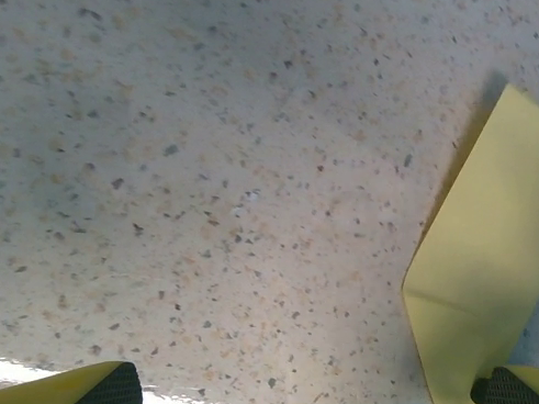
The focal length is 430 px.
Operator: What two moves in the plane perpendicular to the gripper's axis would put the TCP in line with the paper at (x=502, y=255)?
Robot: 9.6 cm to the right, 3.9 cm down
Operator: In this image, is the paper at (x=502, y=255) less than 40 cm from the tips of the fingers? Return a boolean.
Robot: True
